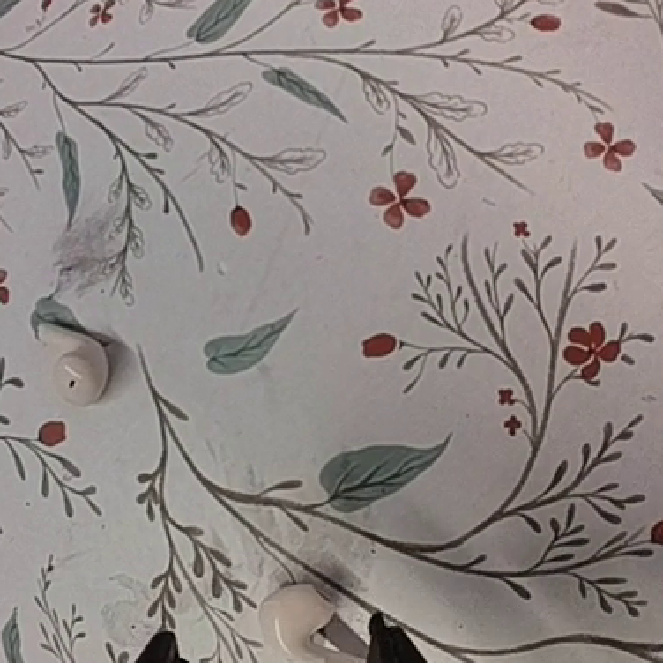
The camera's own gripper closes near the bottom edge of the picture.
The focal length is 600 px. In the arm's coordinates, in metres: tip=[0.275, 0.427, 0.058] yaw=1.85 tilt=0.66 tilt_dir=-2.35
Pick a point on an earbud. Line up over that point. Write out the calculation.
Earbud: pixel (295, 614)
Going straight down, the gripper lands at: (346, 583)
Offset right in the picture ≈ -0.010 m
Offset up in the picture ≈ -0.005 m
Picture right, in the arm's axes = (cos(yaw), sin(yaw)) = (cos(1.85), sin(1.85)) = (-0.276, 0.961)
Picture up, in the arm's axes = (-sin(yaw), cos(yaw)) = (-0.961, -0.276)
Move = offset right * picture right + offset up * picture up = -0.010 * (-0.276, 0.961) + (-0.005) * (-0.961, -0.276) = (0.008, -0.008) m
Target = tip + move = (0.275, 0.427) + (0.008, -0.008) = (0.283, 0.419) m
Distance to move = sqrt(0.008^2 + (-0.008)^2) = 0.011 m
Lined up before moving (within 0.02 m)? 0.011 < 0.02, so yes
